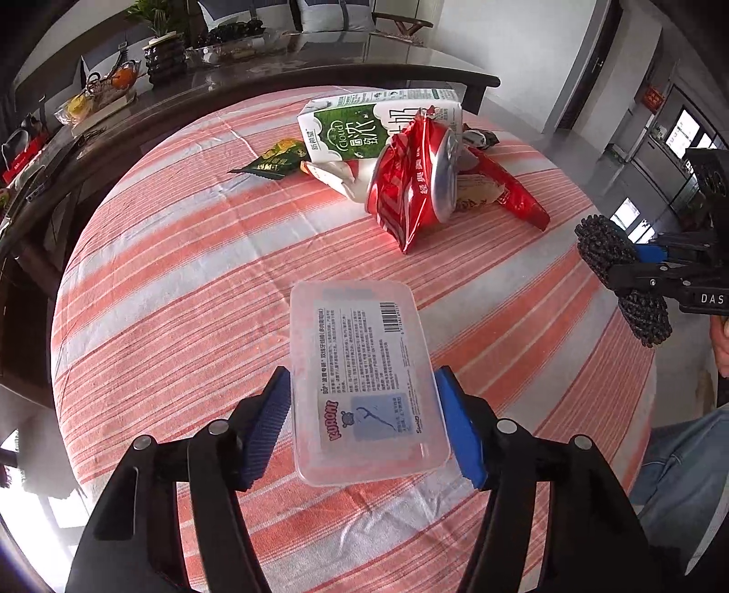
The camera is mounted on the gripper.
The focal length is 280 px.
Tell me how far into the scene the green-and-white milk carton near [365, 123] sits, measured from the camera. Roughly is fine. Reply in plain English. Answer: The green-and-white milk carton near [365, 123] has a depth from the camera of 17 centimeters.
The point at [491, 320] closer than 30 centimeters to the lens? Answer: Yes
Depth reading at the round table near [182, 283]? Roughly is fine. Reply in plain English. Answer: The distance from the camera to the round table near [182, 283] comes out to 16 centimeters.
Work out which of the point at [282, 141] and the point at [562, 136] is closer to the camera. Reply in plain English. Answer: Between the point at [282, 141] and the point at [562, 136], the one that comes first in depth is the point at [282, 141].
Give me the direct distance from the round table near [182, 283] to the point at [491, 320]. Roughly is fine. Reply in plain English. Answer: The round table near [182, 283] and the point at [491, 320] are 21 centimeters apart.
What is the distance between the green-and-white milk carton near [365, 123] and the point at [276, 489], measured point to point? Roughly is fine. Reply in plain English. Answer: The vector from the green-and-white milk carton near [365, 123] to the point at [276, 489] has a length of 23 centimeters.
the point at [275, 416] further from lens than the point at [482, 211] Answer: No
